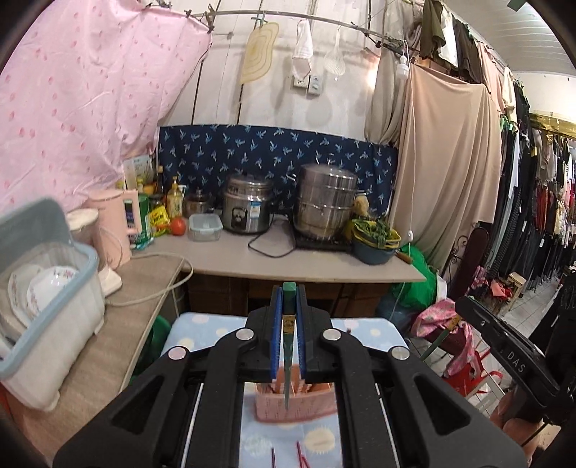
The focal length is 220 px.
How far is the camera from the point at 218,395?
46mm

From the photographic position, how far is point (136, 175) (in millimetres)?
906

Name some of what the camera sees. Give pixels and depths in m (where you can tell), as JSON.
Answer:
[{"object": "white dish bin", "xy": [47, 324]}, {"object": "blue dotted tablecloth", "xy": [202, 328], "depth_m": 0.543}, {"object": "green chopstick", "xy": [287, 360]}, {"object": "pink perforated utensil basket", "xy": [295, 407], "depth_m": 0.294}, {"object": "steel steamer pot", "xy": [328, 205], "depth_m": 0.939}, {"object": "rice cooker", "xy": [247, 209], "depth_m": 0.986}]

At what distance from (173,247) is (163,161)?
24.62 inches

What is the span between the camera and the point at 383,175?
1.215 meters

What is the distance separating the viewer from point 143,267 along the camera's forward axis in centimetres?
62.7

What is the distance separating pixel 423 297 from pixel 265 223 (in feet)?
3.130

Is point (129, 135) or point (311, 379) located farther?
point (129, 135)

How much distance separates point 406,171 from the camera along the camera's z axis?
113.9cm

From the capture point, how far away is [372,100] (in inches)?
46.16

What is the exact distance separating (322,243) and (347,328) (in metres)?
0.469

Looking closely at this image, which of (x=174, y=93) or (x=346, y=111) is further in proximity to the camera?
(x=346, y=111)

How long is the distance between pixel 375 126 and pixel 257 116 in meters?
0.740

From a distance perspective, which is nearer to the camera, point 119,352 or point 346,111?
point 119,352

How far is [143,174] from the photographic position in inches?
38.60

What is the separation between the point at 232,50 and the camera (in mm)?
972

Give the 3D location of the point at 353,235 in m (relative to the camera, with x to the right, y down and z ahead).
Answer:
(0.303, 0.009, 1.007)

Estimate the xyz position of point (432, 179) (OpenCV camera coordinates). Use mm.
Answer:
(891, -336, 1133)
